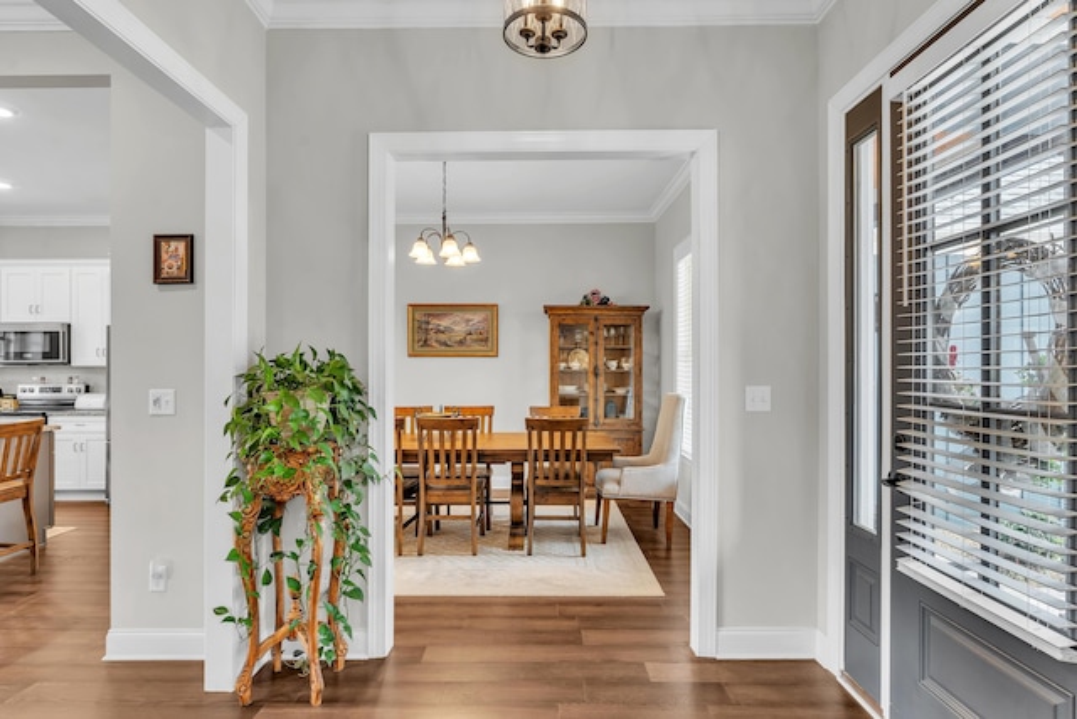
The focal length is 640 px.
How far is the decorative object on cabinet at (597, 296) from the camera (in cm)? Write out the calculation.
Edges: (579, 301), (611, 300)
Real span: about 31.3 cm
Span in the image = sqrt((611 - 579)^2 + (301 - 300)^2) = 32 px
Depth = focal length * real span / span in the image = 640 * 31.3 / 32 = 626.0 cm
